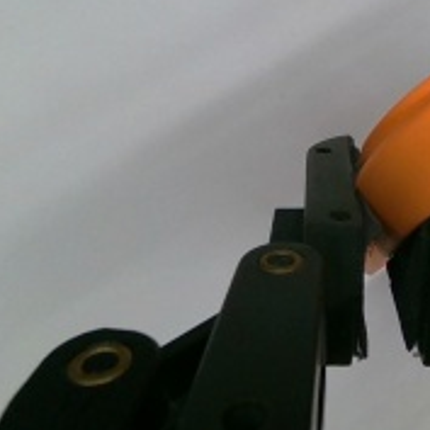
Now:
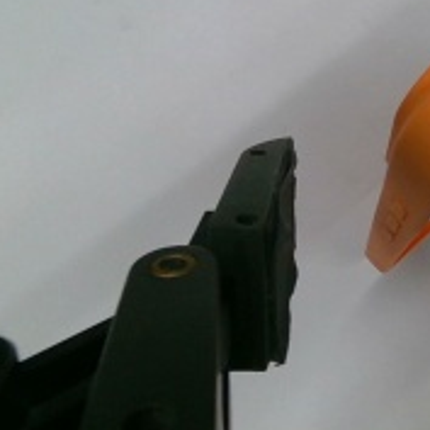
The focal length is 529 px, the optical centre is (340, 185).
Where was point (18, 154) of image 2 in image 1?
[11, 89]
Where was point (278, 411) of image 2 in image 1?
hidden
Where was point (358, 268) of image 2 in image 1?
hidden
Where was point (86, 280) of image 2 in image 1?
[71, 221]
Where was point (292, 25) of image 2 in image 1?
out of view
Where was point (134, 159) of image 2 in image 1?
[130, 108]
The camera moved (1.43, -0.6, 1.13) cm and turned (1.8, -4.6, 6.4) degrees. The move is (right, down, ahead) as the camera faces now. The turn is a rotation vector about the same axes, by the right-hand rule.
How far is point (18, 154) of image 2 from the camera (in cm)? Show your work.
In image 1: (11, 89)
Lens distortion: small
Without the rotation = (11, 89) rotated by (-1.8, 4.6, -6.4) degrees = (61, 143)
Parallax in x = 61 - 18 = 43 px
Pixels from centre = 61 - 340 = -279 px
Depth = (focal length · move right - pixels from centre · move ahead) / parallax = (529 · 1.43 - (-279) · 1.13) / 43 = (756.47 - (-315.27)) / 43 = 1071.74 / 43 = 24.9 cm
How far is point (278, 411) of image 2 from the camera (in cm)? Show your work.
In image 1: hidden, so can't triangulate
Depth ≈ 22.4 cm
